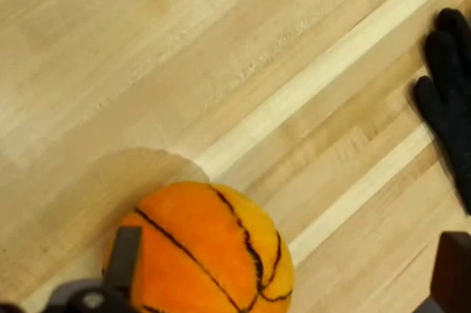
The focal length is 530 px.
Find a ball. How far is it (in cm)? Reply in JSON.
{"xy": [213, 270], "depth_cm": 33.8}
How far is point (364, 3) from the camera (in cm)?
44.8
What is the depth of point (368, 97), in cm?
47.8
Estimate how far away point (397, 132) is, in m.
0.506
